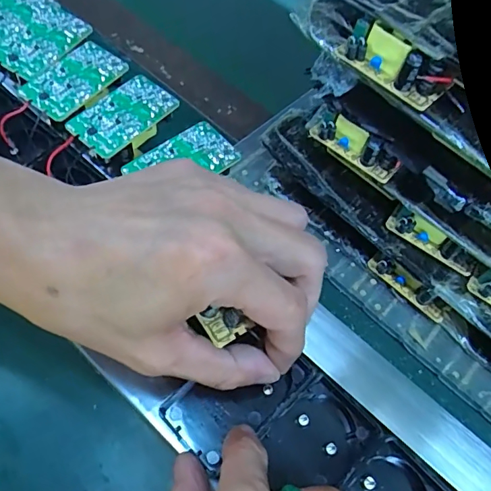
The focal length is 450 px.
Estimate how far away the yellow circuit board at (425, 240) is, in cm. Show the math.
Endpoints: (391, 214), (475, 266)
Physical span ≈ 6.6 cm
Apparent span = √((475 − 391)² + (266 − 214)²) = 99 px
Depth = focal length × physical span / apparent span = 450 × 6.6 / 99 = 30.0 cm
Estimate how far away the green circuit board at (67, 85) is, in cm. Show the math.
Endpoints: (35, 107), (110, 52)
Physical span ≈ 5.9 cm
Apparent span = √((110 − 35)² + (107 − 52)²) = 93 px
Depth = focal length × physical span / apparent span = 450 × 5.9 / 93 = 28.5 cm
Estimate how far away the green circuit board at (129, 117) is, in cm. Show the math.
Endpoints: (84, 144), (161, 87)
Physical span ≈ 6.0 cm
Apparent span = √((161 − 84)² + (144 − 87)²) = 96 px
Depth = focal length × physical span / apparent span = 450 × 6.0 / 96 = 28.1 cm
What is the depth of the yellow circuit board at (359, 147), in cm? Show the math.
Endpoints: (318, 120), (396, 171)
Physical span ≈ 6.2 cm
Apparent span = √((396 − 318)² + (171 − 120)²) = 93 px
Depth = focal length × physical span / apparent span = 450 × 6.2 / 93 = 30.0 cm
